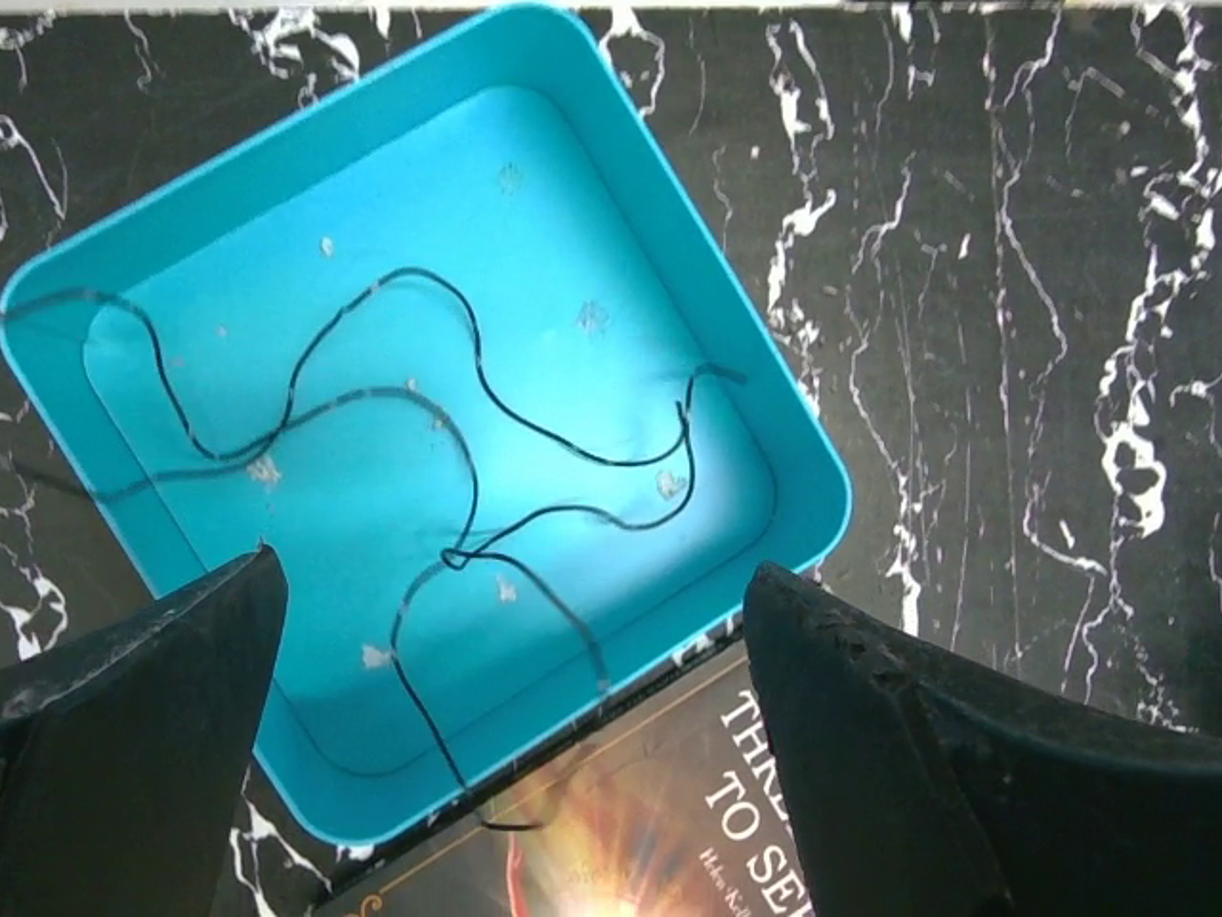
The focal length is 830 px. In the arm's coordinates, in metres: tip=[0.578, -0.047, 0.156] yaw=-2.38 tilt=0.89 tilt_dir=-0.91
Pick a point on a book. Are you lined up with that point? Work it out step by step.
Book: at (661, 841)
Going straight down, the gripper lands at: (466, 523)
Offset right in the image ≈ 0.066 m
Offset up in the image ≈ -0.109 m
Image right, in the arm's axes = (cos(yaw), sin(yaw)) = (cos(-2.38), sin(-2.38)) = (-0.724, -0.690)
Image up, in the arm's axes = (-sin(yaw), cos(yaw)) = (0.690, -0.724)
Move = offset right × image right + offset up × image up = 0.066 × (-0.724, -0.690) + (-0.109) × (0.690, -0.724) = (-0.123, 0.033) m
New position = tip + move = (0.578, -0.047) + (-0.123, 0.033) = (0.455, -0.014) m
Distance to move = √((-0.123)² + 0.033²) = 0.127 m
Lined up (within 0.02 m)? 0.127 ≥ 0.02, so no
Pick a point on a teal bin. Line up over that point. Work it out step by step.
Teal bin: at (476, 167)
Going straight down, the gripper lands at: (466, 523)
Offset right in the image ≈ 0.003 m
Offset up in the image ≈ 0.122 m
Image right, in the arm's axes = (cos(yaw), sin(yaw)) = (cos(-2.38), sin(-2.38)) = (-0.724, -0.690)
Image up, in the arm's axes = (-sin(yaw), cos(yaw)) = (0.690, -0.724)
Move = offset right × image right + offset up × image up = 0.003 × (-0.724, -0.690) + 0.122 × (0.690, -0.724) = (0.082, -0.090) m
New position = tip + move = (0.578, -0.047) + (0.082, -0.090) = (0.660, -0.137) m
Distance to move = √(0.082² + (-0.090)²) = 0.122 m
Lined up before the move (within 0.02 m)? 0.122 ≥ 0.02, so no
